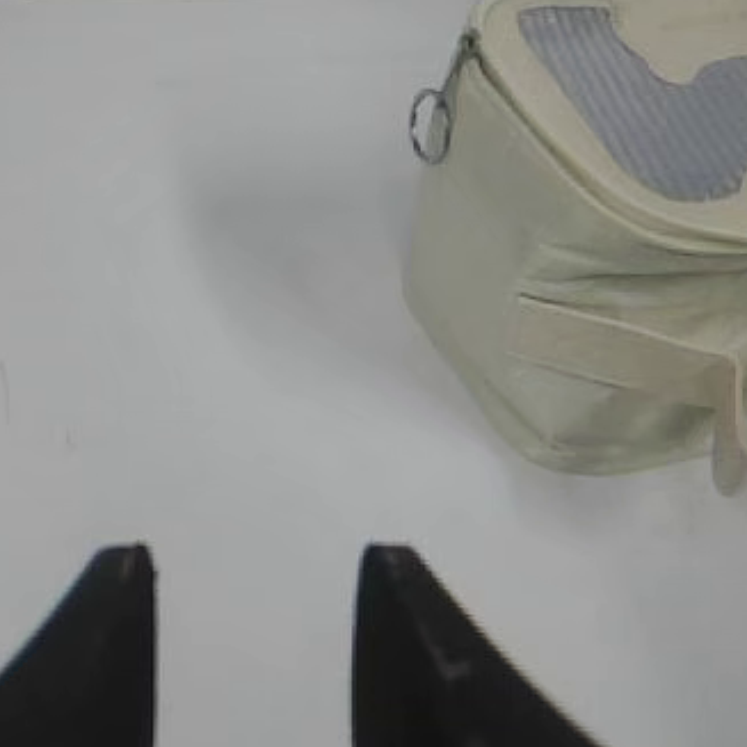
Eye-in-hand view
Left or right: where is the bag near (x=693, y=179) relative to the jaws?
right
how far in front of the tool tip is the bag near (x=693, y=179), along the approach
250 mm
